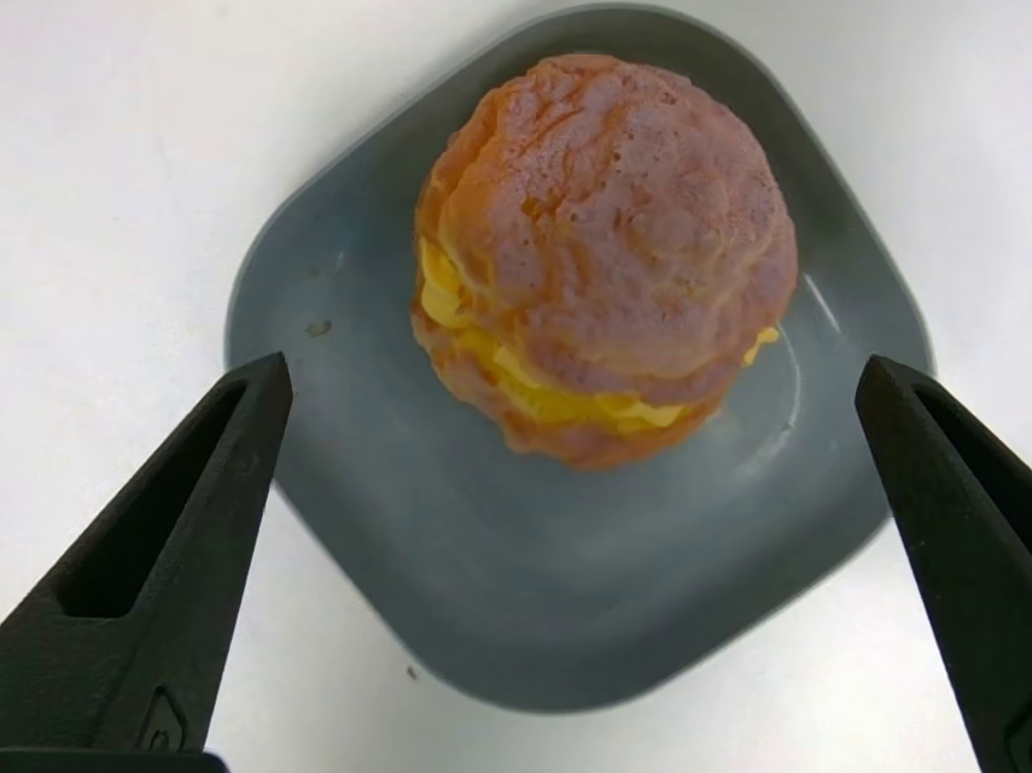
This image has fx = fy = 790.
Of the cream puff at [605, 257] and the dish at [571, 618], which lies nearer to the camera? cream puff
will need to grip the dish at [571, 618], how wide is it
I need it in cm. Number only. 15.3
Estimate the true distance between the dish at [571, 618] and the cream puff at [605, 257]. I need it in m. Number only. 0.105
